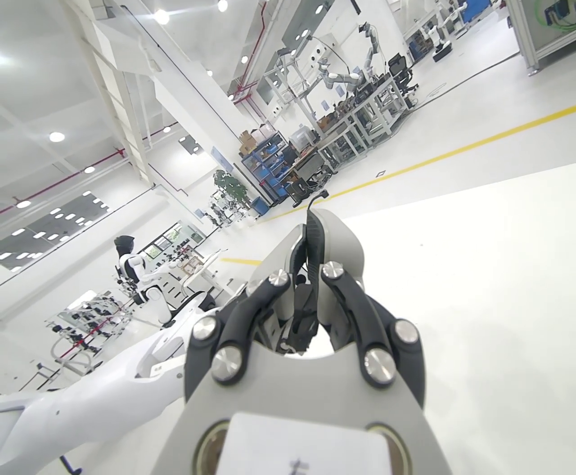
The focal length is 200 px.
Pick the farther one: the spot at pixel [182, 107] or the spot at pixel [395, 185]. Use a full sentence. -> Comparing how far the spot at pixel [182, 107] and the spot at pixel [395, 185] are from the camera, the farther is the spot at pixel [182, 107].
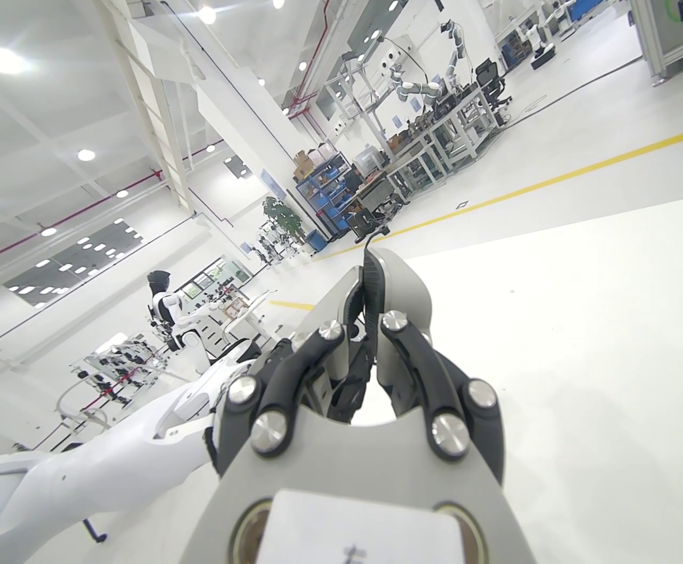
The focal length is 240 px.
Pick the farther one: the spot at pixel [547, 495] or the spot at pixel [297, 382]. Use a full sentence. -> Comparing how far the spot at pixel [547, 495] and the spot at pixel [297, 382] are from the camera, the farther is the spot at pixel [547, 495].
